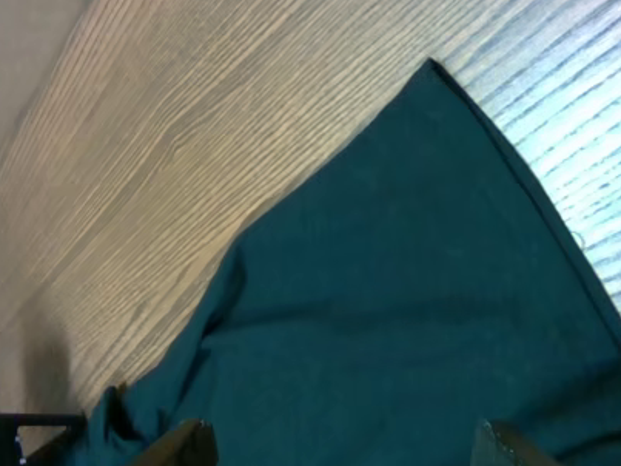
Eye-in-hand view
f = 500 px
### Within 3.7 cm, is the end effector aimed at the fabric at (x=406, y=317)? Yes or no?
No.

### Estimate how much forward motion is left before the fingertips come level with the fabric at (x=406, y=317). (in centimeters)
About 19.0 cm along the axis.

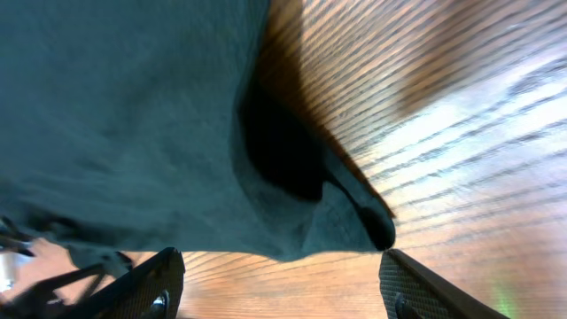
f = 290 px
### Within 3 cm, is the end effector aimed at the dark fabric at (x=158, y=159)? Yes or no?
No.

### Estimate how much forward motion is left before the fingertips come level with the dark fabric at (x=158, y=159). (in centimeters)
About 8.8 cm along the axis.

